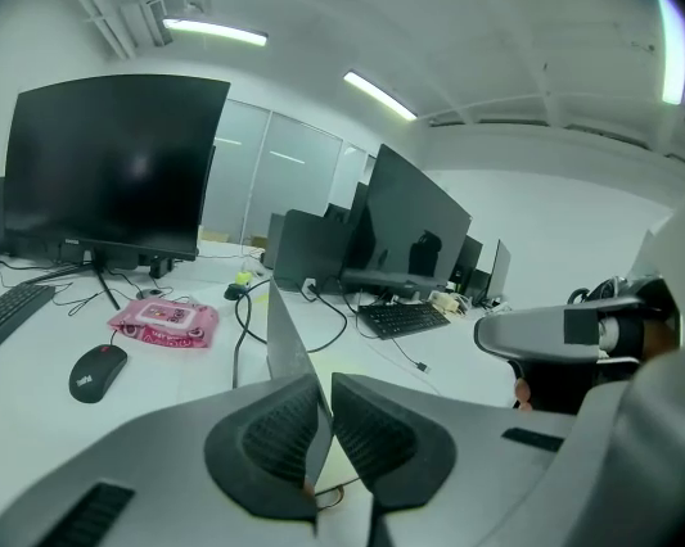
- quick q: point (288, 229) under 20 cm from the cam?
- No
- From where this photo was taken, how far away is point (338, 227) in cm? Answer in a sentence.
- It's about 60.4 cm away.
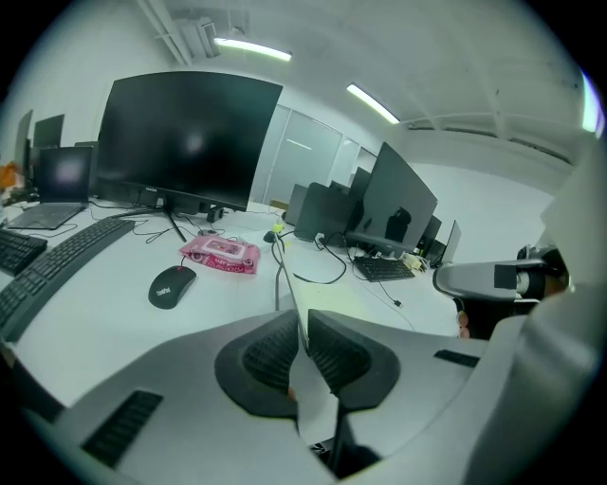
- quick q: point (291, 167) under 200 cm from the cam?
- No
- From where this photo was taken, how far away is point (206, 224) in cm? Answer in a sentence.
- It's about 47.3 cm away.
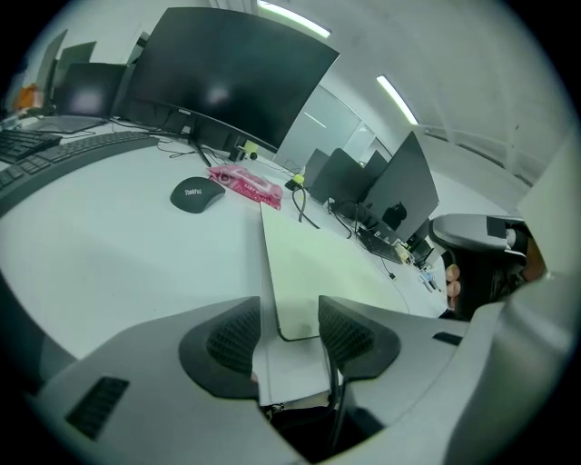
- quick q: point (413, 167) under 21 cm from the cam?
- No
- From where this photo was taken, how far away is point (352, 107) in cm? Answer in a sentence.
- It's about 228.0 cm away.
